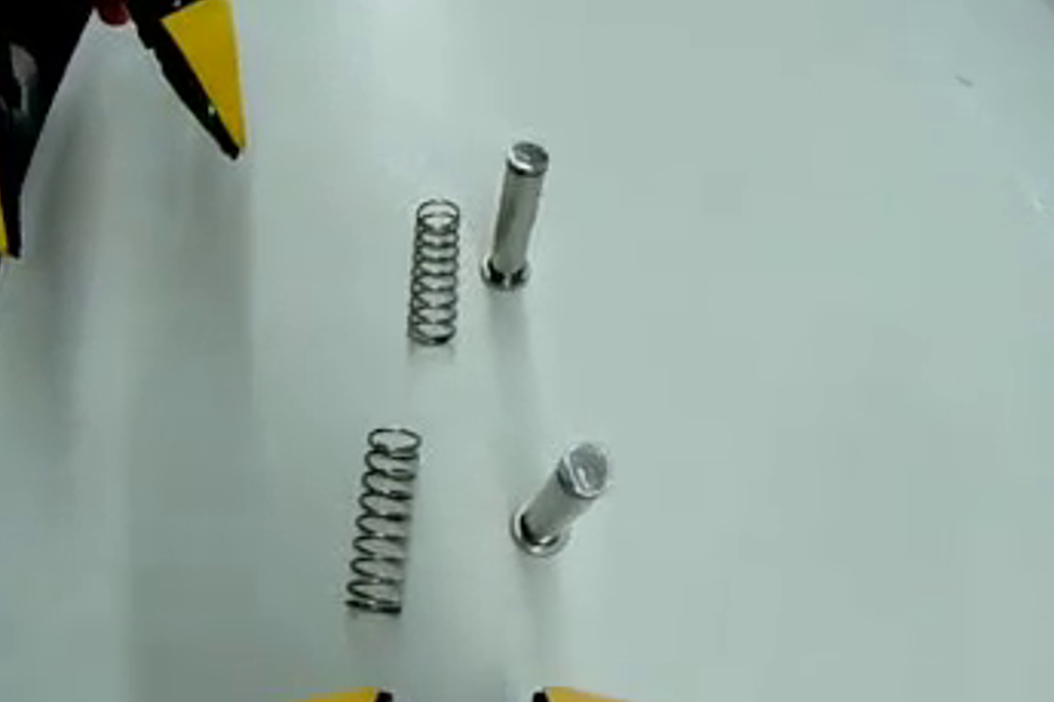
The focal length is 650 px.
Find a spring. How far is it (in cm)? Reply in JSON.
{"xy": [375, 590], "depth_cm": 17.7}
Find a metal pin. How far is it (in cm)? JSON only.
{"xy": [504, 268], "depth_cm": 21.5}
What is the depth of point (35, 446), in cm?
18.7
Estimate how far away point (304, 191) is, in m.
0.236
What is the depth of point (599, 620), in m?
0.177
